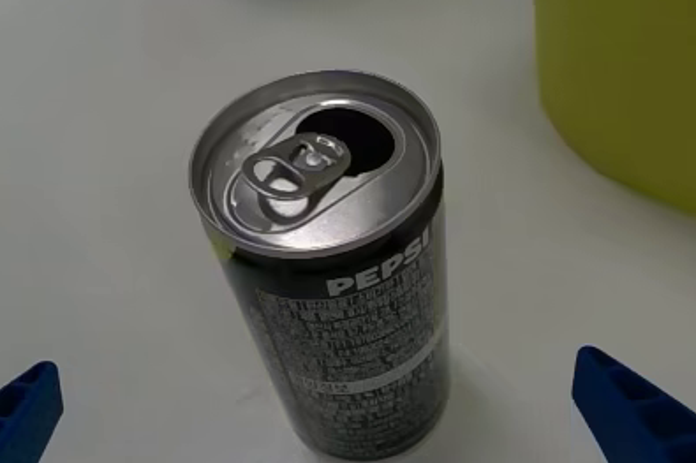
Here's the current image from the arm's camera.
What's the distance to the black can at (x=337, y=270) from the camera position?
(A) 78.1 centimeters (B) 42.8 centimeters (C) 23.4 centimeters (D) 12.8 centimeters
D
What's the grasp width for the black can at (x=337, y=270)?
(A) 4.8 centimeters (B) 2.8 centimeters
A
